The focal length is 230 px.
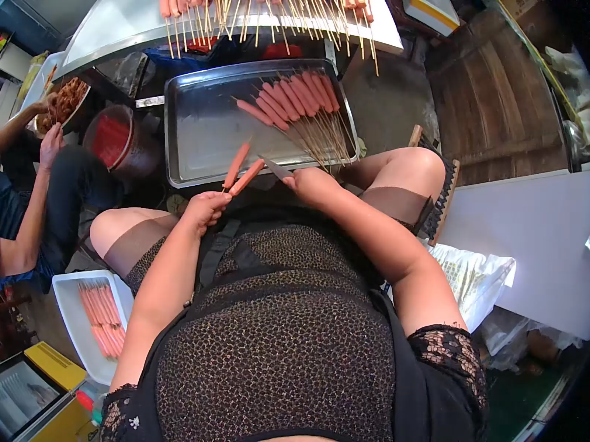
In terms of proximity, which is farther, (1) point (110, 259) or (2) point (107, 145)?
(2) point (107, 145)

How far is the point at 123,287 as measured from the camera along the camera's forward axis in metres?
0.381

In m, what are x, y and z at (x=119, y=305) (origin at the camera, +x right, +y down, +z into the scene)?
(-0.396, 0.203, 0.378)

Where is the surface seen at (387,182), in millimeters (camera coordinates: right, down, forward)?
(197, -80, 449)

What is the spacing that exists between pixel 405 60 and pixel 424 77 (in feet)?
0.434

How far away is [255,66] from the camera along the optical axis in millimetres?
508

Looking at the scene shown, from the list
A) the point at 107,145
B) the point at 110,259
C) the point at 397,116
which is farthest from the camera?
the point at 397,116

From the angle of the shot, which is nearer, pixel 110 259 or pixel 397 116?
pixel 110 259

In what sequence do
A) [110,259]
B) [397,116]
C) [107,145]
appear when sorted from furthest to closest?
[397,116], [107,145], [110,259]

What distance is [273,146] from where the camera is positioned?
537 mm

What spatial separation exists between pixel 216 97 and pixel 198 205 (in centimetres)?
30.3

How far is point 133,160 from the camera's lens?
57.8 centimetres

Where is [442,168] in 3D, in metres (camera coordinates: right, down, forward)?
(0.316, -0.107, 0.398)

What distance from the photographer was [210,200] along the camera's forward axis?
0.449m

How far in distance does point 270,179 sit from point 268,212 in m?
0.160

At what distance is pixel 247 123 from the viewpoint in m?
0.522

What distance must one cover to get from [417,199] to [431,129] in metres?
0.756

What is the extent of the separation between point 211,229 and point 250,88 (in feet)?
1.229

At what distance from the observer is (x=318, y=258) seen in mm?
358

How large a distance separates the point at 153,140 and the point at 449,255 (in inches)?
43.91

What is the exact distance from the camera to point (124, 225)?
348mm

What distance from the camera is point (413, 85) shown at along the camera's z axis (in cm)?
89.1
